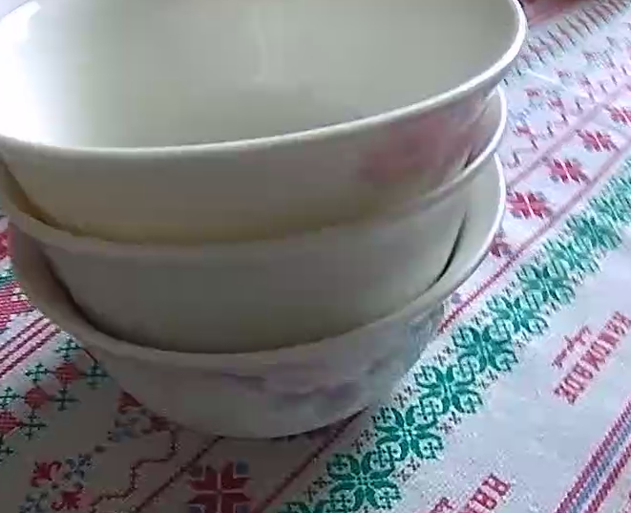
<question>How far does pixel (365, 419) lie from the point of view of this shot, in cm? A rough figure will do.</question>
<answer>18</answer>
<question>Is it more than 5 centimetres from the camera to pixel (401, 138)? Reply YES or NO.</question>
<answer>YES</answer>
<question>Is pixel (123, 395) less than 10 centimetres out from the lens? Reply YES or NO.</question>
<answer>NO</answer>
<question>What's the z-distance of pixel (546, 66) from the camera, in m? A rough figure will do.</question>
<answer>0.32</answer>
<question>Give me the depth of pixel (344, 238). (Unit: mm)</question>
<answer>109</answer>
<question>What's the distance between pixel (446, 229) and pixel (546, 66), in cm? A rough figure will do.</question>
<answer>22</answer>
